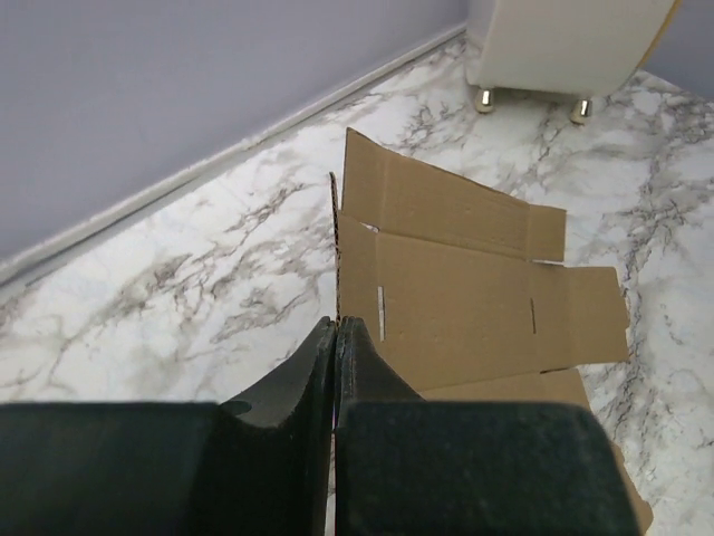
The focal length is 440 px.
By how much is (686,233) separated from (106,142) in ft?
1.987

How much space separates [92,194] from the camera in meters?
0.440

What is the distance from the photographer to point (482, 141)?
1.759 ft

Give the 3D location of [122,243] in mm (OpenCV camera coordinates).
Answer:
(-238, -30, 433)

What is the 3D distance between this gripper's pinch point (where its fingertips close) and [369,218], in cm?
9.8

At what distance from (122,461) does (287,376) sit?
0.062 metres

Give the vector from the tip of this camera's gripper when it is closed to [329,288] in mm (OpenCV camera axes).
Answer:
(-22, -5, 264)

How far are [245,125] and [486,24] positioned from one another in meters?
0.295

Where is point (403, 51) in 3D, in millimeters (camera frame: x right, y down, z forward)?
(62, -324, 635)

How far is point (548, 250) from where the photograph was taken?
0.375m

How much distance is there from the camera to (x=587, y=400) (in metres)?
0.363

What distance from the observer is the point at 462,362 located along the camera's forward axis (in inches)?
11.02

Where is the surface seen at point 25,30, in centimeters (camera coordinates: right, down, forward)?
(-25.1, -18.1, 32.3)

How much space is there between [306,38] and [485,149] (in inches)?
9.82

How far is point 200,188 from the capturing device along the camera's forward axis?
47.8 centimetres

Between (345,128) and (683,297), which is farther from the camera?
(345,128)

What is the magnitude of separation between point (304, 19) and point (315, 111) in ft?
0.344

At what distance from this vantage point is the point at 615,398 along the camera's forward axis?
365 mm

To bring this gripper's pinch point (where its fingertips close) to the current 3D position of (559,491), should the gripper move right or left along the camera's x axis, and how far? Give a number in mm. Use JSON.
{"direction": "right", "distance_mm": 21}

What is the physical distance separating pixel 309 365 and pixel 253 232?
36.6 cm

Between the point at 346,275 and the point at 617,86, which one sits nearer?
the point at 346,275

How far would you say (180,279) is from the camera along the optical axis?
1.352 feet

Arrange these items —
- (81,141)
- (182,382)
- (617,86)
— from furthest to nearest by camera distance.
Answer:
1. (617,86)
2. (81,141)
3. (182,382)

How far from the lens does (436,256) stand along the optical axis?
276 millimetres

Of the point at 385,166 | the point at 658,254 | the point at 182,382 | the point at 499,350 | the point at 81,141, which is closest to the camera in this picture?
the point at 385,166

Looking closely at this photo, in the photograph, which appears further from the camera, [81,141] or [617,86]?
[617,86]

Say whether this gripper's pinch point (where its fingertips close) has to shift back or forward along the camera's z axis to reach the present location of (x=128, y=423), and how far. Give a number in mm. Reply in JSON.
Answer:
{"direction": "back", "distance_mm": 116}
